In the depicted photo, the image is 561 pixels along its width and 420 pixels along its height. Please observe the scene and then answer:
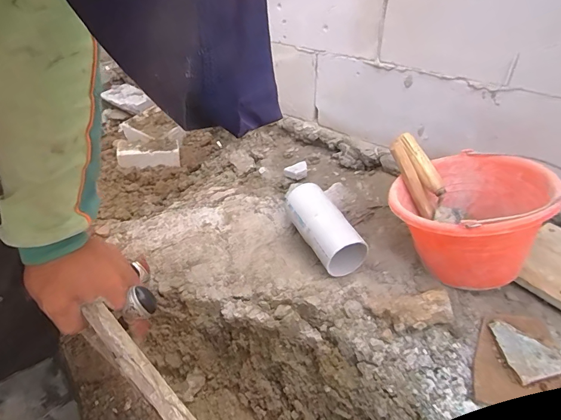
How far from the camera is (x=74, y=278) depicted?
360 millimetres

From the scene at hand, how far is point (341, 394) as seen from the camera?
61.6cm

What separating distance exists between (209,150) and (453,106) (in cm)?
83.0

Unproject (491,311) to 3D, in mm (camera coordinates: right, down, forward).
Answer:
(349, 169, 664)

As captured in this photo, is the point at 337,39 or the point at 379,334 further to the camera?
the point at 337,39

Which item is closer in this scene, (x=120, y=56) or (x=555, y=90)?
(x=120, y=56)

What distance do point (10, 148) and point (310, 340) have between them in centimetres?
51.4

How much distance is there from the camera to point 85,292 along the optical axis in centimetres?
36.2

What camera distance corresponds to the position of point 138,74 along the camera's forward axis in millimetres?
164

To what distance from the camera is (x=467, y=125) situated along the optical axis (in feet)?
2.746

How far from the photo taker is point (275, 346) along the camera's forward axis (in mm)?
692

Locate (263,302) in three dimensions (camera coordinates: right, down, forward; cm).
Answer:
(-3.3, 17.5, 72.7)

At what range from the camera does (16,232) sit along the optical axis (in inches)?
13.43

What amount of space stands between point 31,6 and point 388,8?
0.760m

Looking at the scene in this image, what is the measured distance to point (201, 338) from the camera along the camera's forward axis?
2.508 ft

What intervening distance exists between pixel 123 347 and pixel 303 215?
0.494 m

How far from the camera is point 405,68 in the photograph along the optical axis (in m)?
0.866

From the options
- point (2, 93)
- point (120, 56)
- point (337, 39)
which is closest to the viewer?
point (120, 56)

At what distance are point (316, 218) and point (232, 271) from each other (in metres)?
0.200

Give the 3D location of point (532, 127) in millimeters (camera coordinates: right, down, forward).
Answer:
(473, -155, 760)

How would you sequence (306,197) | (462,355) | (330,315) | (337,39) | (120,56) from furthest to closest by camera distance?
(337,39) → (306,197) → (330,315) → (462,355) → (120,56)

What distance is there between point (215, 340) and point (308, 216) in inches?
12.21

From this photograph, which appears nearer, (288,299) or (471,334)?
(471,334)
